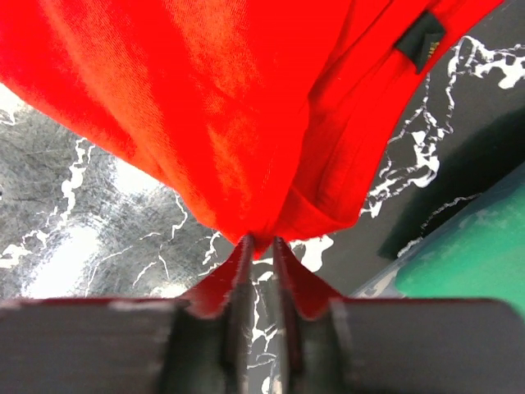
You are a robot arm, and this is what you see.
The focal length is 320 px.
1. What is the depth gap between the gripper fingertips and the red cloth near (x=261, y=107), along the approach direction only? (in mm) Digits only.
36
